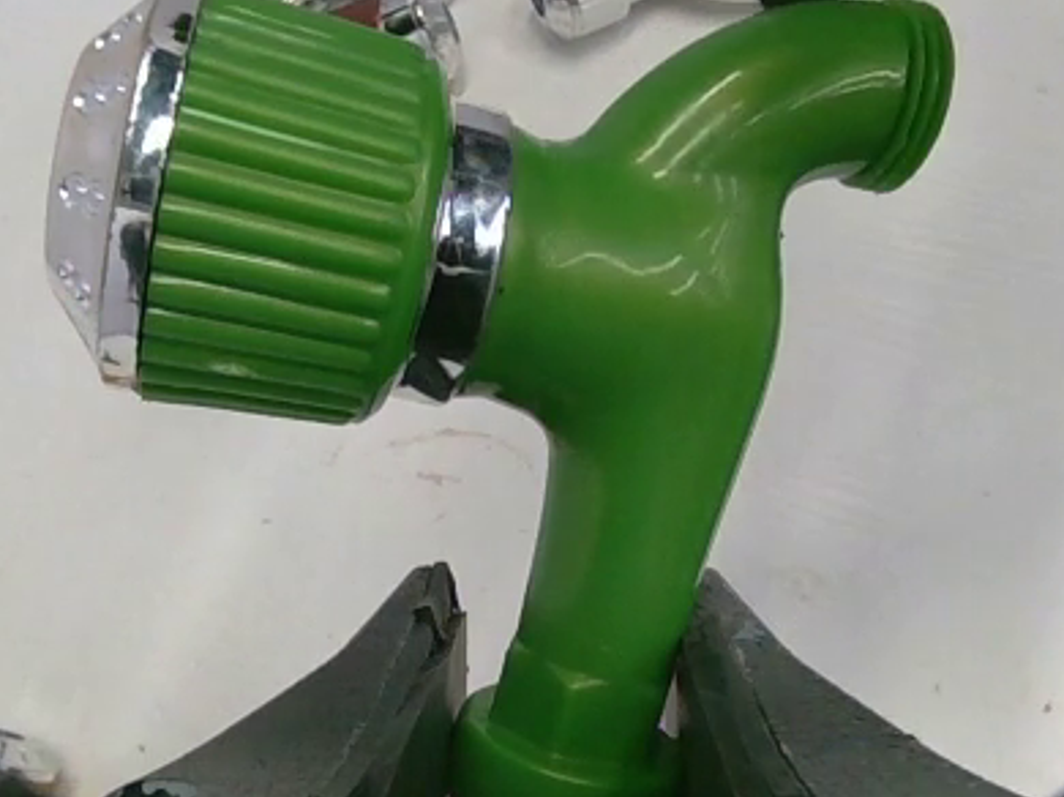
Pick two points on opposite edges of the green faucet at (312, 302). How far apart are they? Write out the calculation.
Real span: about 6.5 cm
Edge pixels: (54, 203), (736, 466)
Span in pixels = sqrt((736 - 54)^2 + (466 - 203)^2) = 731 px
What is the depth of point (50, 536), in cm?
35.3
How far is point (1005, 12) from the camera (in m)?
0.383
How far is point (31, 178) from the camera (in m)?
0.418
